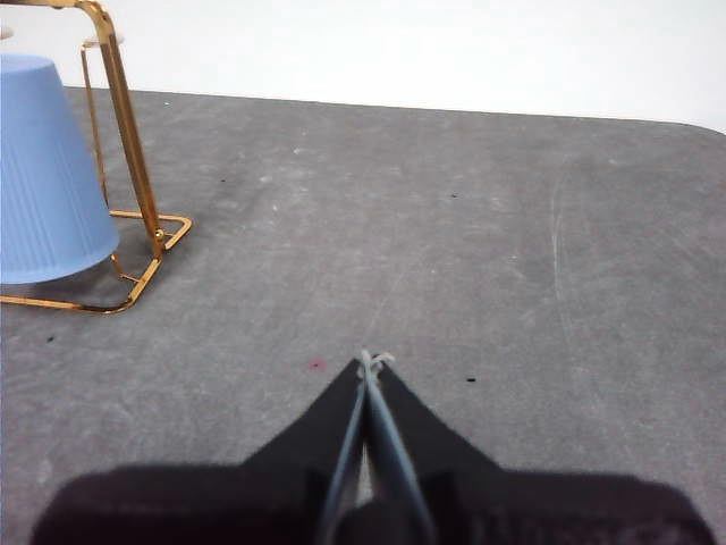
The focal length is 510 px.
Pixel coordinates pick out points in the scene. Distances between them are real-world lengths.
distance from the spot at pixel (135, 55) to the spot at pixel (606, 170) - 63.4 cm
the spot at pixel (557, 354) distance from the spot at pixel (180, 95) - 62.4 cm
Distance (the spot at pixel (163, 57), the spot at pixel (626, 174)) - 61.7 cm
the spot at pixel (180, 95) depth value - 71.2 cm
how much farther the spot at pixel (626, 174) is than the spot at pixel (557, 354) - 24.0 cm
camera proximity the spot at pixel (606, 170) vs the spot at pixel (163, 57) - the spot at pixel (606, 170)
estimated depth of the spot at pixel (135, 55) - 71.6 cm
